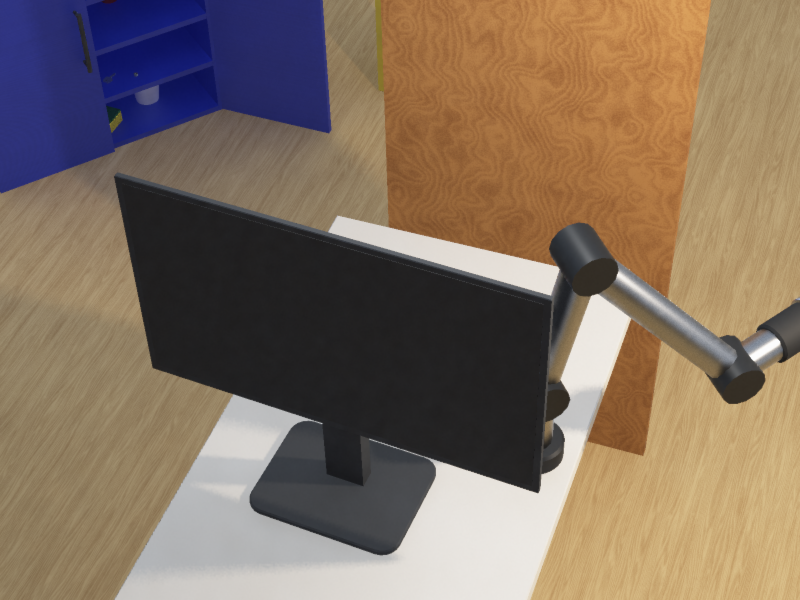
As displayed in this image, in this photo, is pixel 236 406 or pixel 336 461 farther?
pixel 236 406

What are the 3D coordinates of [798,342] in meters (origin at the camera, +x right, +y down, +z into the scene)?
(0.531, 0.057, 2.042)

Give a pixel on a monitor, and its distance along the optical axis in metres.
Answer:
(343, 357), 1.889 metres

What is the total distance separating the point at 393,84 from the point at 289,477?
2.596 feet

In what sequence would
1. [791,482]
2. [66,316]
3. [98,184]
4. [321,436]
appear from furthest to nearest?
1. [98,184]
2. [66,316]
3. [791,482]
4. [321,436]

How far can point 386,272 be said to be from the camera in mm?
1750

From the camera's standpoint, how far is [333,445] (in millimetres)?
2043

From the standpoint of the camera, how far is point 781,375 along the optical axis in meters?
3.155

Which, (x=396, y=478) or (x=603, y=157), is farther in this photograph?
(x=603, y=157)

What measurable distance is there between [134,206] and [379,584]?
0.577 m

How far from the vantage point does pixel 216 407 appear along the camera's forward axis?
123.06 inches

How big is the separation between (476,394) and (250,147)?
1.989 metres

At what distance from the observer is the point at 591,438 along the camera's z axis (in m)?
3.032

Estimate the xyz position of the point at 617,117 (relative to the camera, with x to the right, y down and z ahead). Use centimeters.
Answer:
(35.0, -29.3, 246.6)

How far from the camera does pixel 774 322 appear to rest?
2.047 metres

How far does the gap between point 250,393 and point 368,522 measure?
0.762ft

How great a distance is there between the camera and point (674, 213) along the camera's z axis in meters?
2.562

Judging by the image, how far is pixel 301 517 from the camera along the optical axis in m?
2.045
